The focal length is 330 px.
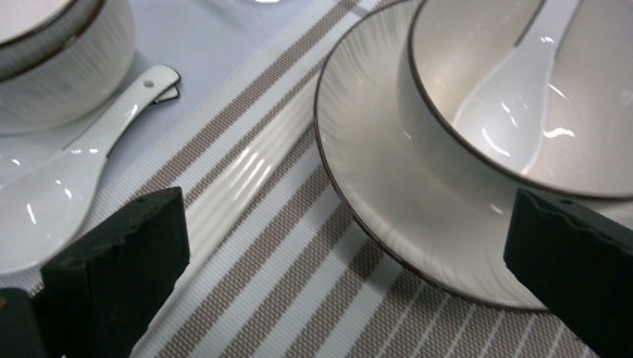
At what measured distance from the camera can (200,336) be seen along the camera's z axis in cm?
14.8

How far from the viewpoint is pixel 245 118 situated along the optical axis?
194mm

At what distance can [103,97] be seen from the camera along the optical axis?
0.558ft

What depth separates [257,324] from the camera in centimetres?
15.1

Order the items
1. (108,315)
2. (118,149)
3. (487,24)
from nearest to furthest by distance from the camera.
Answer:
(108,315) → (487,24) → (118,149)

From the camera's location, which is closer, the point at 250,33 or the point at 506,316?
the point at 506,316

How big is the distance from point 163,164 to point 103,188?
3.3 centimetres

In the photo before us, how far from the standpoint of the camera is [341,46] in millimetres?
178

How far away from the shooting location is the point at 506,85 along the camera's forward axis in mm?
157

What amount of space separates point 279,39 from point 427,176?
133 millimetres

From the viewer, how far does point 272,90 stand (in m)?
0.203

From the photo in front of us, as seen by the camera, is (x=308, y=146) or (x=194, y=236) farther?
(x=308, y=146)

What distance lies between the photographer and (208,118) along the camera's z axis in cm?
19.4

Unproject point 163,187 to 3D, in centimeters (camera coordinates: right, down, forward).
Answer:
(-8.3, 0.5, 17.6)

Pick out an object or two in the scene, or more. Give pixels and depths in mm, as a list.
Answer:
- bowl (479,97): 160 mm
- striped mat (299,285): 159 mm
- spoon (514,82): 156 mm
- saucer (373,202): 165 mm

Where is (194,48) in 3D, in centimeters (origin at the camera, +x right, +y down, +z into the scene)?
(-8.0, -8.6, 21.5)

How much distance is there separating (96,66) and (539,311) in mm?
219

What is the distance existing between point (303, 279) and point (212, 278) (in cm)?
4.4
